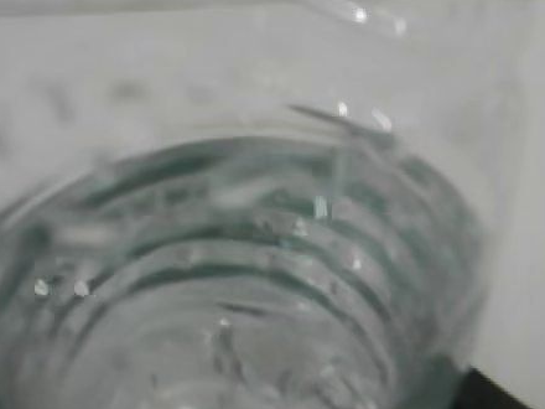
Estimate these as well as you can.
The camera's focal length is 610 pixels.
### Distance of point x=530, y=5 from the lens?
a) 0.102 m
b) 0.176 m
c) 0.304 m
c

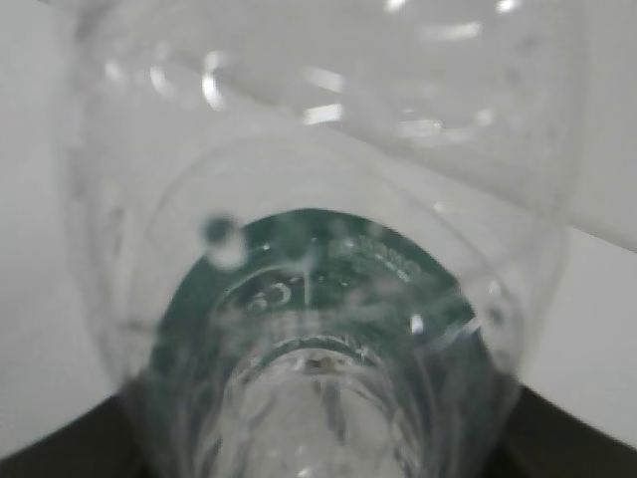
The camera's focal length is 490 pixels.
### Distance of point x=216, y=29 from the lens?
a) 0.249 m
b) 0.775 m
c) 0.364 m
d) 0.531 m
c

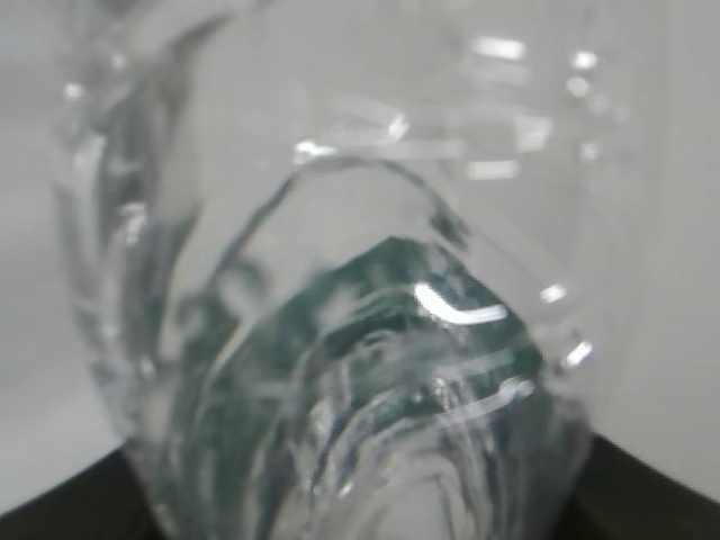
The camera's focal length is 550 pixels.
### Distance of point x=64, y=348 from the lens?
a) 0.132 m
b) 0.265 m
b

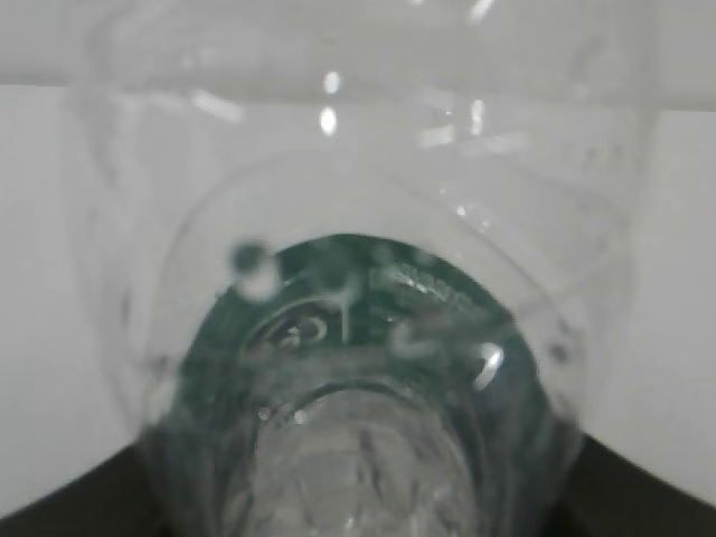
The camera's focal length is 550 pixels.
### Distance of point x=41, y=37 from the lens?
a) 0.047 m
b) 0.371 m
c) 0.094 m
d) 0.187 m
b

